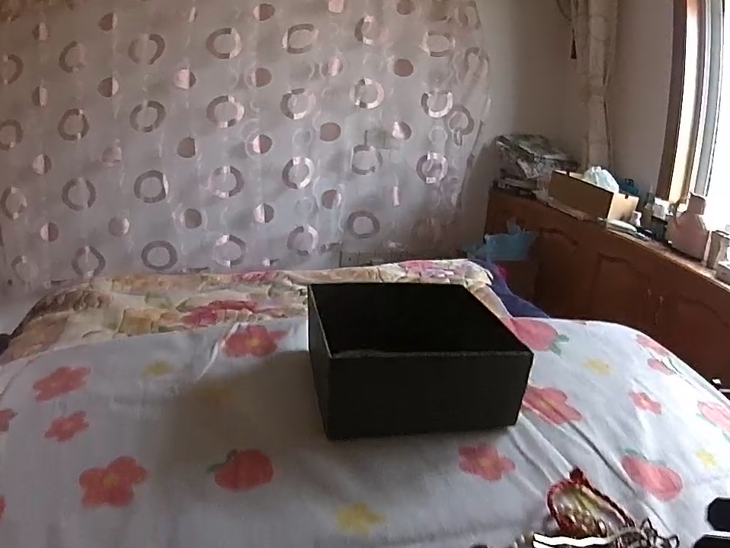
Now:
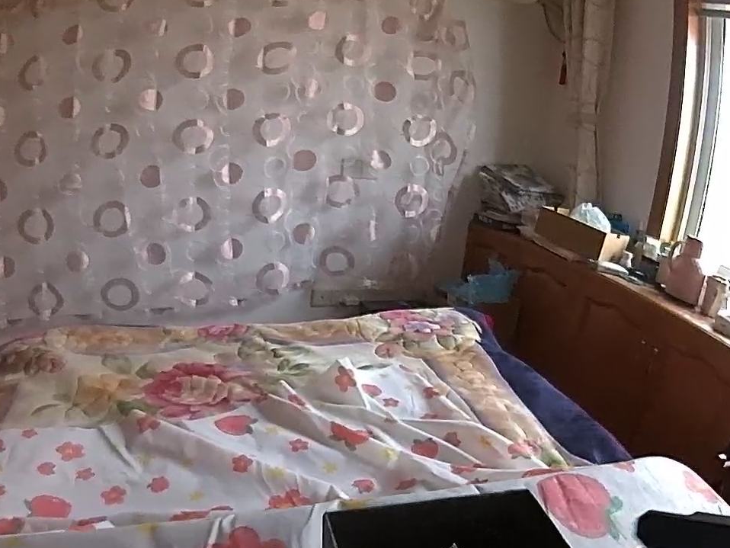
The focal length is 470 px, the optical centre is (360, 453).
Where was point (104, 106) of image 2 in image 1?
[141, 85]
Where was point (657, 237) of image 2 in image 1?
[665, 198]
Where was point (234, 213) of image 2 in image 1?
[265, 181]
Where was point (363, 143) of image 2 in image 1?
[384, 116]
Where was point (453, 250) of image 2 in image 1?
[474, 215]
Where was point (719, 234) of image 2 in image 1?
[726, 197]
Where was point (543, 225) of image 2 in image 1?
[556, 187]
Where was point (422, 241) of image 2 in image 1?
[444, 206]
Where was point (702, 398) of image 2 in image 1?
[705, 342]
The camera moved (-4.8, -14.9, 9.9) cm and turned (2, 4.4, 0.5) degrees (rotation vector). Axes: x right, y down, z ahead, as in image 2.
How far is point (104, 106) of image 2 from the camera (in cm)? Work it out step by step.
Same point in image 1: (141, 85)
Lens distortion: too large to triangulate
Depth ≈ 119.0 cm
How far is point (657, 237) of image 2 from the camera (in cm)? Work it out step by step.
Same point in image 1: (665, 198)
Lens distortion: too large to triangulate
Depth ≈ 150.9 cm
